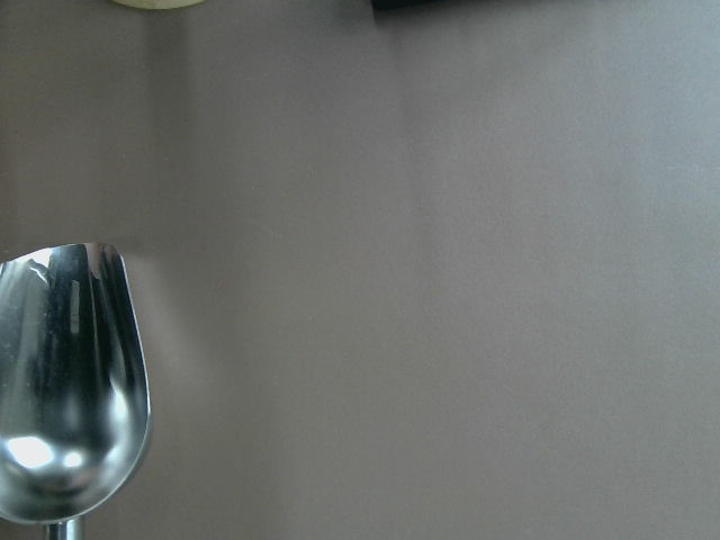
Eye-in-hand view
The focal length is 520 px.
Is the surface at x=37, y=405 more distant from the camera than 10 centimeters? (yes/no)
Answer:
Yes
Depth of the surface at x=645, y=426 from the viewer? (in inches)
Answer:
Looks like 12.3 inches.
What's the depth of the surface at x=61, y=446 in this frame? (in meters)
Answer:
Its depth is about 0.282 meters.
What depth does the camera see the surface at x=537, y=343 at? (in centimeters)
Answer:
Around 31.3 centimeters.
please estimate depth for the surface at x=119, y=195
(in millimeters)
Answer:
It's about 314 millimeters away.
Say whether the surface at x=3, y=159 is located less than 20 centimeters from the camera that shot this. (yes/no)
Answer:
No
